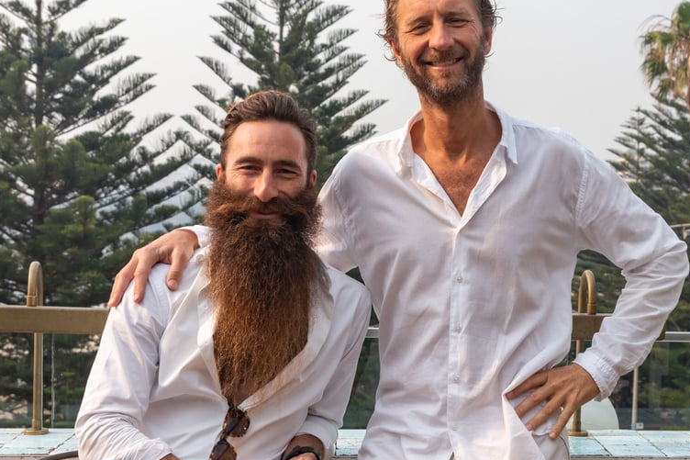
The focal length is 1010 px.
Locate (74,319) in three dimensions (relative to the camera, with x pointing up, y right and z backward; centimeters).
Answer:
(-19, -59, -222)

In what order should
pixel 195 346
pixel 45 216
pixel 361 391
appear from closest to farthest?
pixel 195 346 → pixel 361 391 → pixel 45 216

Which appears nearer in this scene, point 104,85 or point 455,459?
point 455,459

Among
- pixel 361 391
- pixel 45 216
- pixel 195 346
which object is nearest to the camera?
pixel 195 346

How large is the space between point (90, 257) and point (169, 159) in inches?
122

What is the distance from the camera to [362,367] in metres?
2.50

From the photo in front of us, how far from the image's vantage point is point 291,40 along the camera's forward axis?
26233mm

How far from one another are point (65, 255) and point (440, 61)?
23941 millimetres

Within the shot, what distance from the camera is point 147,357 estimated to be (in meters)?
1.71

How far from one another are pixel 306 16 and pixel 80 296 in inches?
361

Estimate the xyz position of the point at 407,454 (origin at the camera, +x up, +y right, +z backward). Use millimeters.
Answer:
(-401, 112, -1793)

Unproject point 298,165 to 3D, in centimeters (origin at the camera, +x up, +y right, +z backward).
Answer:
(12, -8, -182)

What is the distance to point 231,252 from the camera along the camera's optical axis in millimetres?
1778

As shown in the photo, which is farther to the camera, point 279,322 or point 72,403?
point 72,403

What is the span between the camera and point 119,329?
5.62ft

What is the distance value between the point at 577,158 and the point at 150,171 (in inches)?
946

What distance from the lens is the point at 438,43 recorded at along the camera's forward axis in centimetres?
180

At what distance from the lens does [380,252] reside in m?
1.88

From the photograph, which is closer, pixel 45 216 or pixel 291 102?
pixel 291 102

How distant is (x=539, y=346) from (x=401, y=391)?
0.27m

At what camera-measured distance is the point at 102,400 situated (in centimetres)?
165

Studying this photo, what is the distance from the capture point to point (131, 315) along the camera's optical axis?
1.73m

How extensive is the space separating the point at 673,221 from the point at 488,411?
95.7ft
